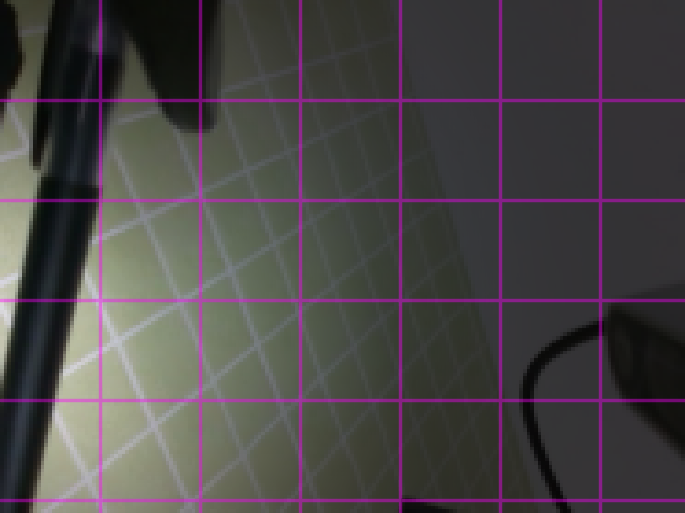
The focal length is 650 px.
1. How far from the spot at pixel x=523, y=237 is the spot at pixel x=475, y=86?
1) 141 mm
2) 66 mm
1)
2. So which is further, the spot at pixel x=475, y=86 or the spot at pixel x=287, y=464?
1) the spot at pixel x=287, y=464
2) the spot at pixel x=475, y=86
2)
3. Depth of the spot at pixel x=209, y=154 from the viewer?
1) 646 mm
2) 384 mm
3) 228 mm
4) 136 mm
2)
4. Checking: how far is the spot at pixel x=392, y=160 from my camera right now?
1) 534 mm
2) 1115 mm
1)
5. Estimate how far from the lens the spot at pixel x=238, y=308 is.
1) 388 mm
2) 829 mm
1)
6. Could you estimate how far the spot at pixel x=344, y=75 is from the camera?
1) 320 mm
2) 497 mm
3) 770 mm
2)
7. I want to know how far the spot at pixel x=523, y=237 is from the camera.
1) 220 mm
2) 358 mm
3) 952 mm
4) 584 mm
4)
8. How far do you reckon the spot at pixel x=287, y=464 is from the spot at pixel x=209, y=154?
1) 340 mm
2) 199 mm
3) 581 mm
2)
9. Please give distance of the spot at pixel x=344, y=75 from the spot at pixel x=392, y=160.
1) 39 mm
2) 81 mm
2)
